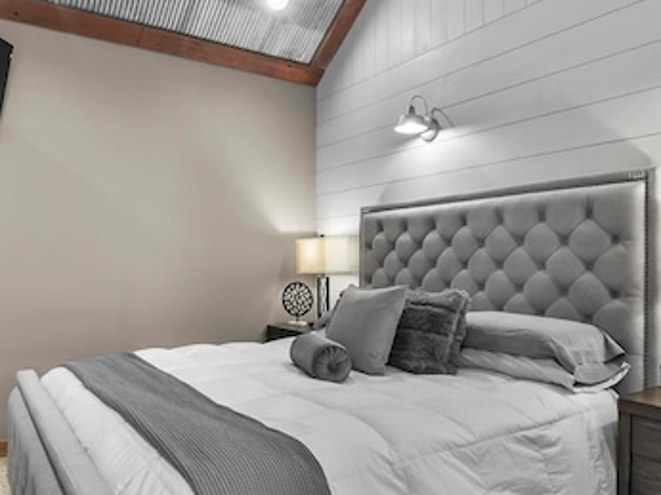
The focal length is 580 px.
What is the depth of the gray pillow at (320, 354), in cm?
235.5
